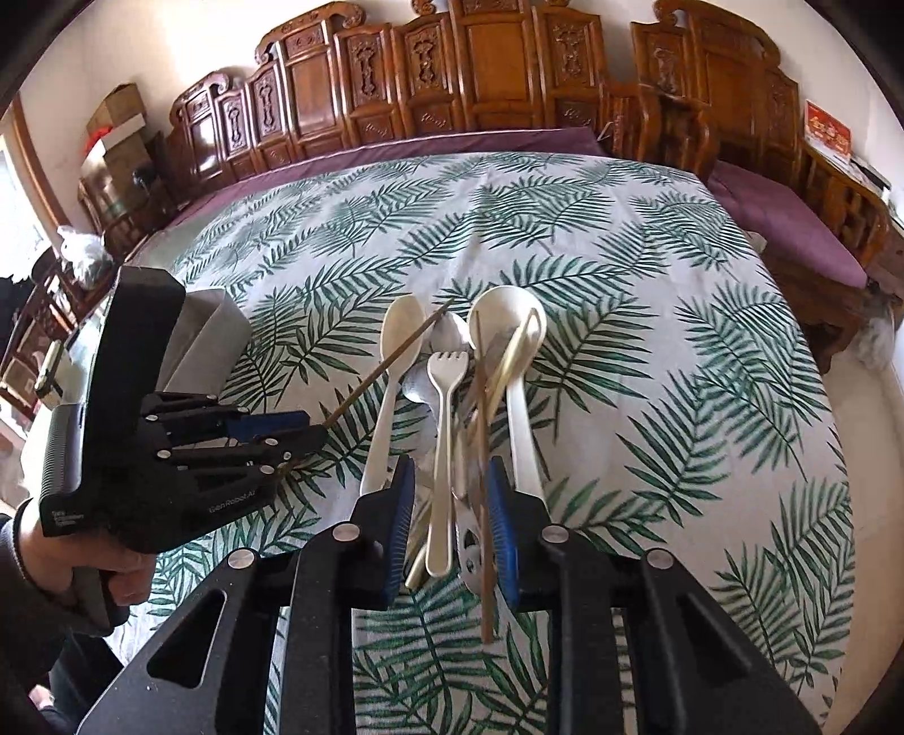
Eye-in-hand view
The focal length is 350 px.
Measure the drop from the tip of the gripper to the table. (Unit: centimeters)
6.6 cm
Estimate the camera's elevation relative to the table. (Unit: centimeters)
19.2 cm
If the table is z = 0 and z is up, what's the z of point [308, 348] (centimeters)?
0.0 cm
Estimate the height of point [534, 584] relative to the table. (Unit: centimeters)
11.0 cm
